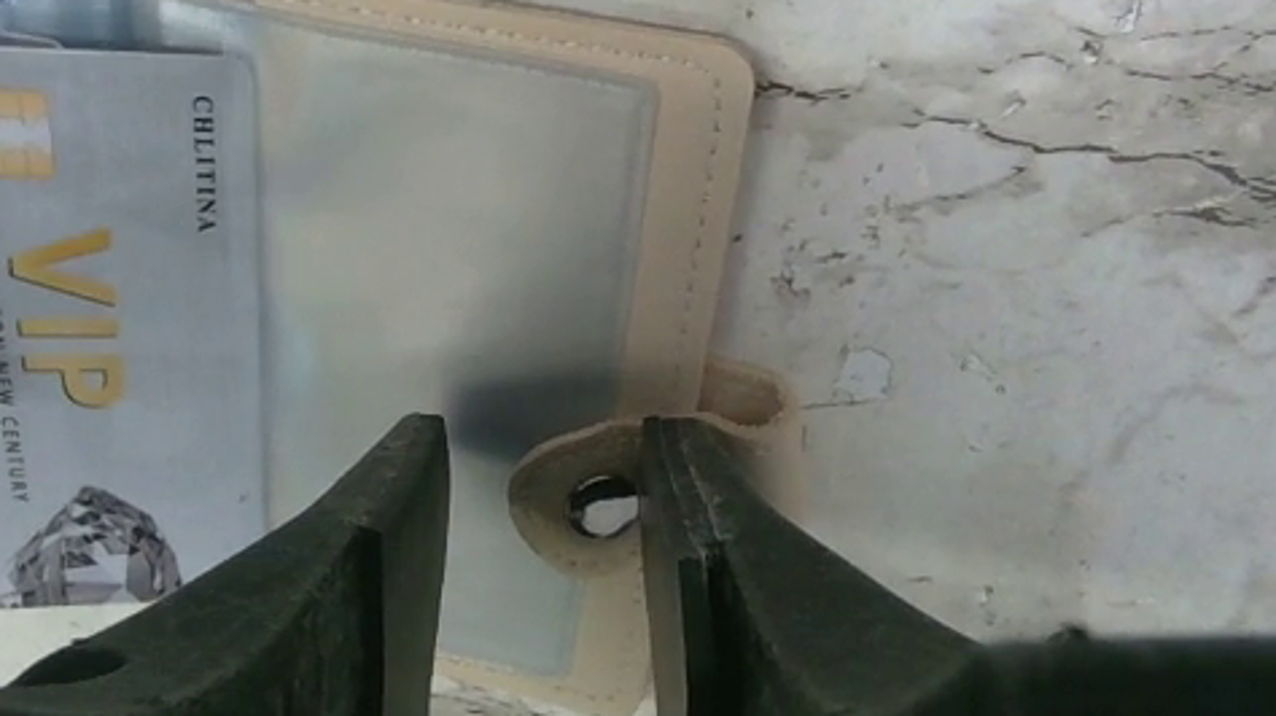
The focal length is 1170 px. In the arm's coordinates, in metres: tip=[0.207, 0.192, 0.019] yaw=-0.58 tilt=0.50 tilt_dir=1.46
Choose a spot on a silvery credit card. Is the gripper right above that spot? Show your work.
Silvery credit card: pixel (17, 181)
Going straight down, the gripper lands at: (564, 406)
Gap right in the picture ≈ -0.063 m
Gap up in the picture ≈ 0.033 m
Picture right, in the arm's axes = (cos(yaw), sin(yaw)) = (cos(-0.58), sin(-0.58)) = (0.836, -0.548)
Picture up, in the arm's axes = (-sin(yaw), cos(yaw)) = (0.548, 0.836)
Move = gap right × picture right + gap up × picture up = -0.063 × (0.836, -0.548) + 0.033 × (0.548, 0.836) = (-0.035, 0.062) m
Goal = tip + move = (0.207, 0.192) + (-0.035, 0.062) = (0.172, 0.254) m
Length of the move = √((-0.035)² + 0.062²) = 0.071 m
Lined up (within 0.02 m)? 0.071 ≥ 0.02, so no
